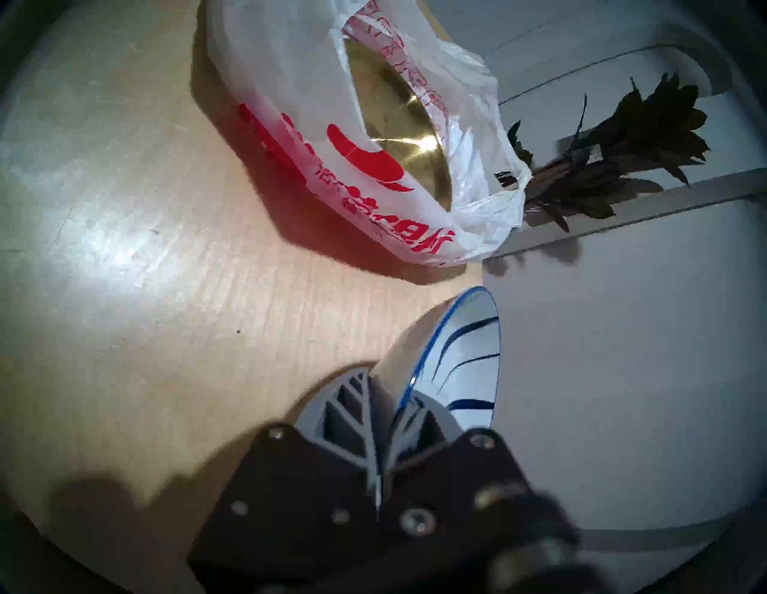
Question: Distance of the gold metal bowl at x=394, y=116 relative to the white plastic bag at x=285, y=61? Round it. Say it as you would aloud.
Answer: Twenty-three centimetres

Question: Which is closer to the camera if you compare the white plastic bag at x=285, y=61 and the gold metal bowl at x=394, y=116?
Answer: The white plastic bag

